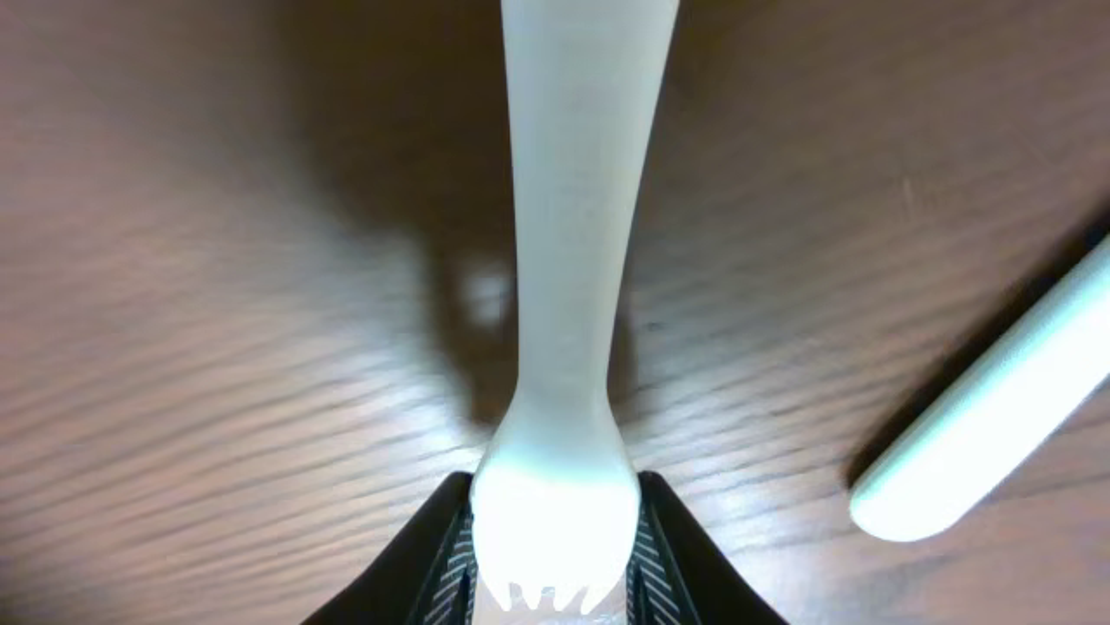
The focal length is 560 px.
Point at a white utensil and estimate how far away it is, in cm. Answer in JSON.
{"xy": [1038, 372], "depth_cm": 8.8}
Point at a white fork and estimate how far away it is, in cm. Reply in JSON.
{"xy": [557, 488], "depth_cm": 8.4}
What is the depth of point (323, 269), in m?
0.086
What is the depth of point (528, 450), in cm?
8.6
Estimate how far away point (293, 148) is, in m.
0.076
